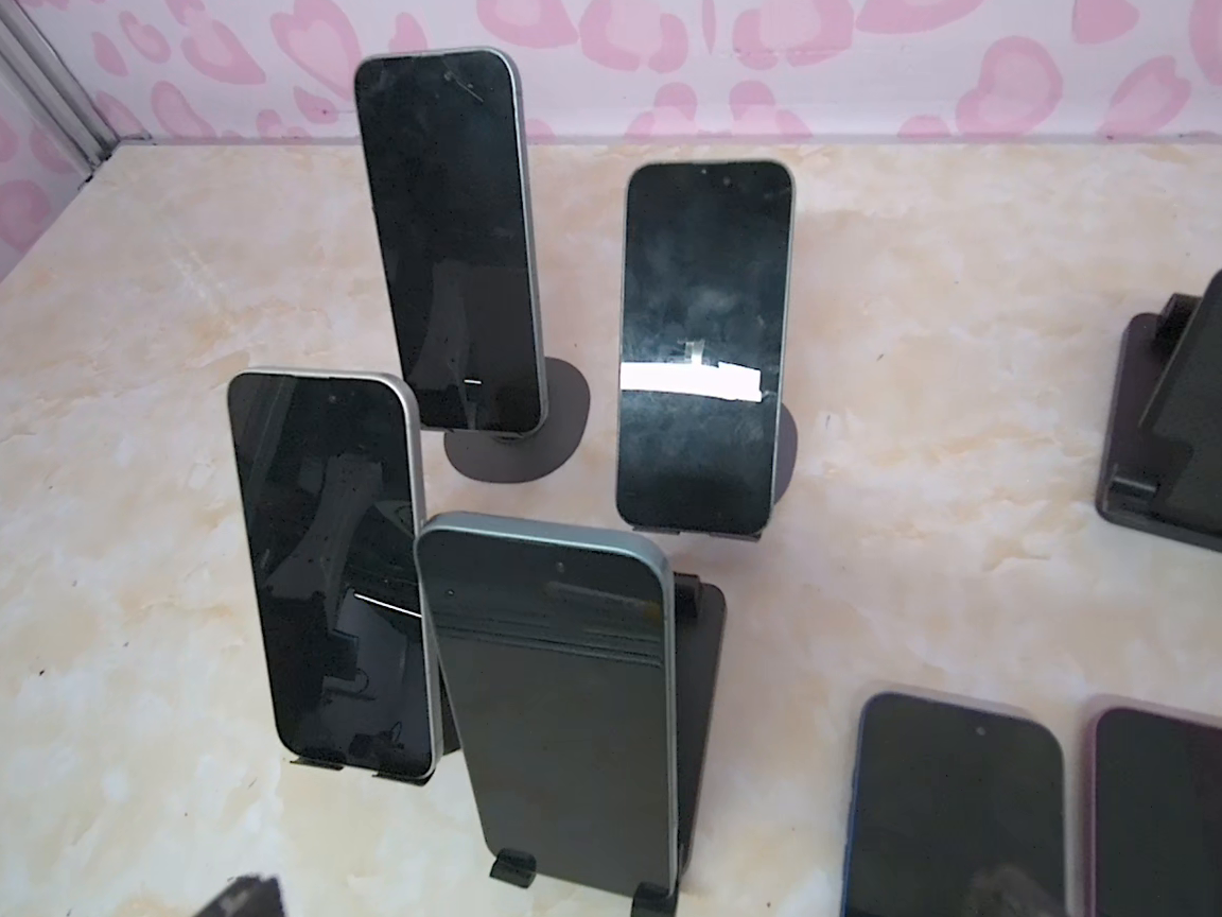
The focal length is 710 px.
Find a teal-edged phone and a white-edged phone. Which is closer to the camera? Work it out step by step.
Teal-edged phone: at (555, 709), depth ≈ 21.1 cm
White-edged phone: at (325, 576), depth ≈ 26.0 cm
Compare the depths: 21.1 < 26.0
Closer to the camera: teal-edged phone
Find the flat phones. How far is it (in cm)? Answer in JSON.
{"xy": [953, 863], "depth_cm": 25.3}
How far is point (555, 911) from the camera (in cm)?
27.5
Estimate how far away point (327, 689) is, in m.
0.275
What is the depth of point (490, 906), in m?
0.280
